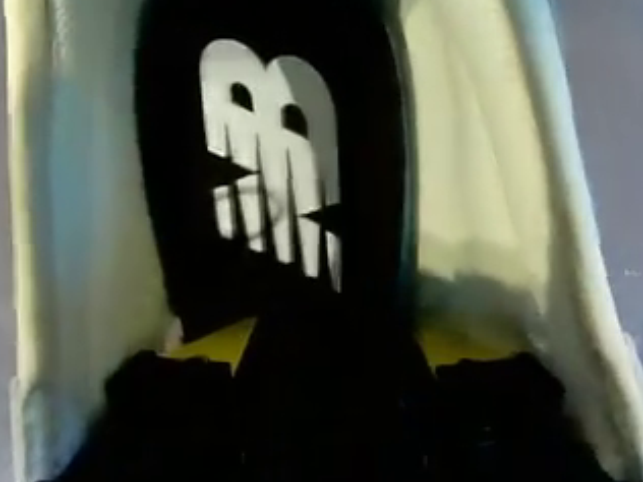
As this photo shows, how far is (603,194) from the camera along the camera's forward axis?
132mm

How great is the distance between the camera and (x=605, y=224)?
13.5 cm

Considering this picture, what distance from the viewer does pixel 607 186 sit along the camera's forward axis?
131 mm

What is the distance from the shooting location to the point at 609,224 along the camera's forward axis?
135 mm

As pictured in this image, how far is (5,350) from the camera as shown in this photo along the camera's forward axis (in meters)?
0.153

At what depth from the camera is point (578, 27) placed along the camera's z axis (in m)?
0.116

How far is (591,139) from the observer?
12.7cm
